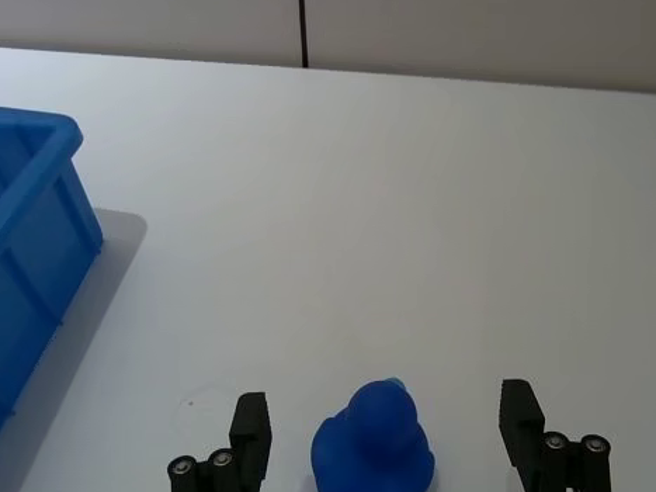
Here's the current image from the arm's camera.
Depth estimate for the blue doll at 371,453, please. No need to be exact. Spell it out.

Nineteen centimetres.

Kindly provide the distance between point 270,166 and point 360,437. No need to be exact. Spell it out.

Twenty centimetres.

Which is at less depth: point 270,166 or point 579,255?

Point 579,255.

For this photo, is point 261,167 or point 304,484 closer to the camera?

Point 304,484.

